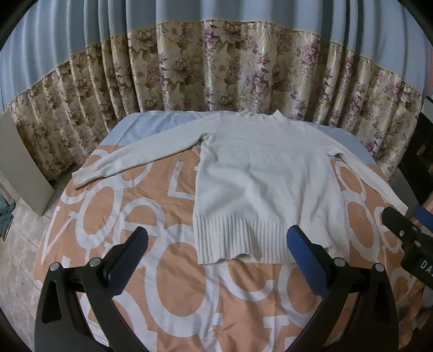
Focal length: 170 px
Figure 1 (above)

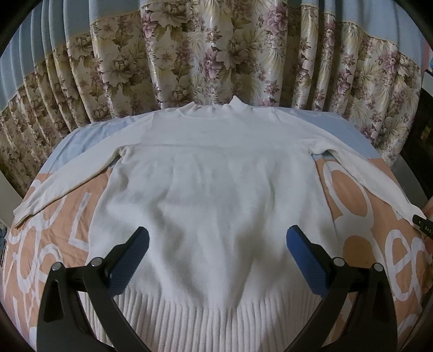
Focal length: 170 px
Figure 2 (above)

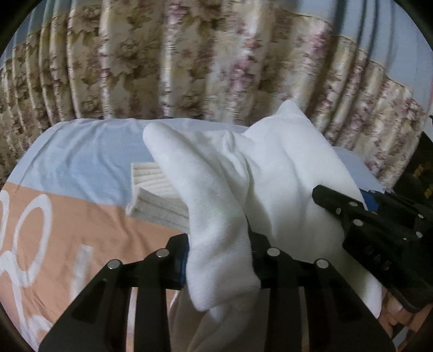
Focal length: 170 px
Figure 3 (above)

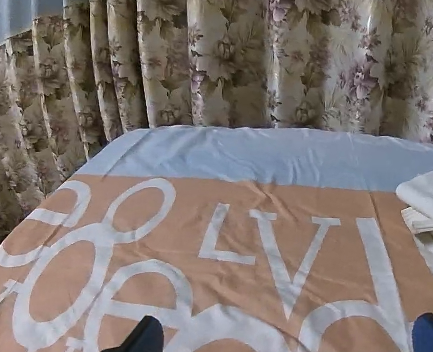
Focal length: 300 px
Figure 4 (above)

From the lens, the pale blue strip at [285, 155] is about 53.4 cm away.
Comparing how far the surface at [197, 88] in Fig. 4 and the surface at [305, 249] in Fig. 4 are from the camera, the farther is the surface at [197, 88] in Fig. 4.
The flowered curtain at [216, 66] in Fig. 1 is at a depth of 64.5 cm.
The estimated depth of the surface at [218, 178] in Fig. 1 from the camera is 36.4 cm.
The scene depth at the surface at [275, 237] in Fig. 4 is 34.0 cm.
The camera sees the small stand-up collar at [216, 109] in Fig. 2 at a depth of 41.7 cm.
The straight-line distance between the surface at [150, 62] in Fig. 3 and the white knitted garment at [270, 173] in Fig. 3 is 57.9 cm.
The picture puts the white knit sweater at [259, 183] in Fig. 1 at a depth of 34.5 cm.
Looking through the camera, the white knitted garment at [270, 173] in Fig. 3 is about 15.1 cm away.
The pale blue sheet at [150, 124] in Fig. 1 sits 55.1 cm from the camera.
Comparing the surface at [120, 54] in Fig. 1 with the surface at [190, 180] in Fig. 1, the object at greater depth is the surface at [120, 54] in Fig. 1.
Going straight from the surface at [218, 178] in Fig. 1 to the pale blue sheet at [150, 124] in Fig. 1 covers 35.9 cm.
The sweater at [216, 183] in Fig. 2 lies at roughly 24.7 cm from the camera.
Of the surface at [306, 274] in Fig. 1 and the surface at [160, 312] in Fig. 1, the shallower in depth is the surface at [306, 274] in Fig. 1.
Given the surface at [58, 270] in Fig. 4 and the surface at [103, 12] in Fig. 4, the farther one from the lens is the surface at [103, 12] in Fig. 4.
